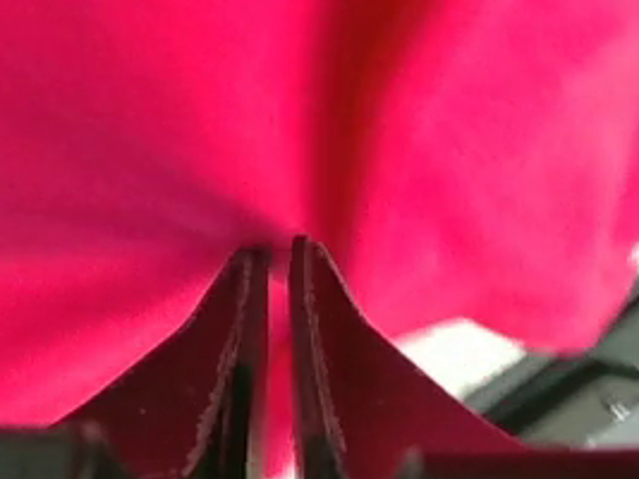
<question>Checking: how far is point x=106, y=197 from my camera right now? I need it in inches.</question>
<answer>I'd say 5.9 in.</answer>
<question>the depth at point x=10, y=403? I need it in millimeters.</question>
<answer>Its depth is about 181 mm.</answer>
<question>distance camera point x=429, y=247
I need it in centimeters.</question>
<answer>I'd estimate 20.8 cm.</answer>
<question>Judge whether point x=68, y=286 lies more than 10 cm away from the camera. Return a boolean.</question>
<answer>true</answer>
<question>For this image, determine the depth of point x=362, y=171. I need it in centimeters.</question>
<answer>About 17.1 cm.</answer>
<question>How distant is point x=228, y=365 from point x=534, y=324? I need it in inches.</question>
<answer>The distance is about 6.9 in.</answer>
